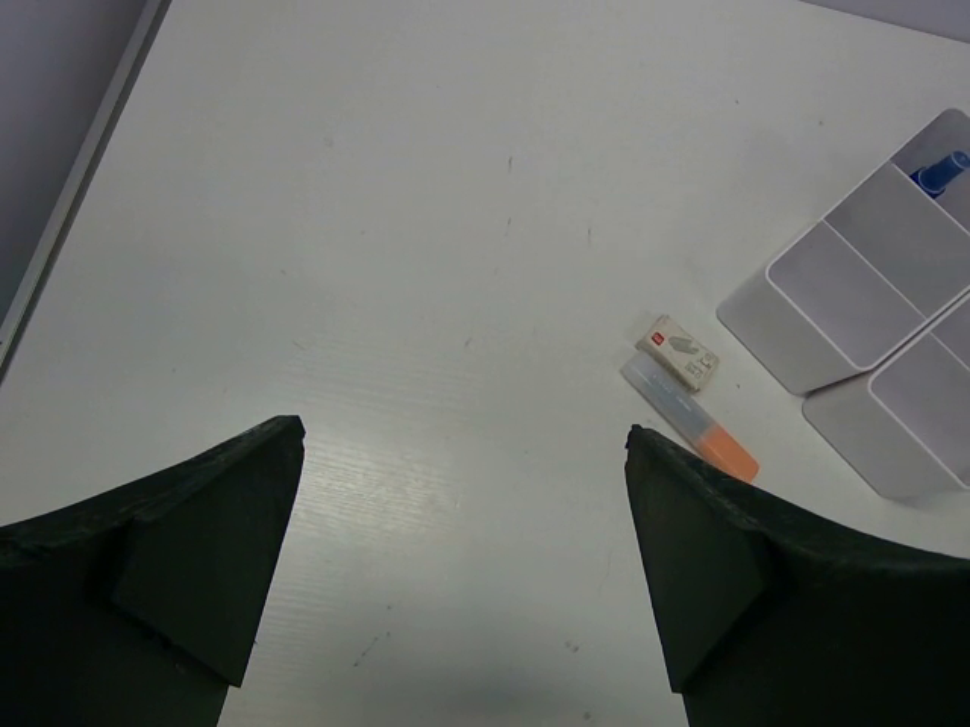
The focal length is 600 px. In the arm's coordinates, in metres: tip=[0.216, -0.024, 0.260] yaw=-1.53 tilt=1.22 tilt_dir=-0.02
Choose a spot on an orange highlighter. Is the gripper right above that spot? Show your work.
Orange highlighter: pixel (647, 377)
Spot straight below the gripper: (417, 521)
Error right in the image ≈ 0.158 m
Error up in the image ≈ 0.101 m
Image right, in the arm's axes = (cos(yaw), sin(yaw)) = (cos(-1.53), sin(-1.53)) = (0.041, -0.999)
Image up, in the arm's axes = (-sin(yaw), cos(yaw)) = (0.999, 0.041)
Move = error right × image right + error up × image up = 0.158 × (0.041, -0.999) + 0.101 × (0.999, 0.041) = (0.107, -0.154) m
New position = tip + move = (0.216, -0.024) + (0.107, -0.154) = (0.323, -0.178) m
Length of the move = √(0.107² + (-0.154)²) = 0.188 m
Lined up (within 0.02 m)? 0.188 ≥ 0.02, so no
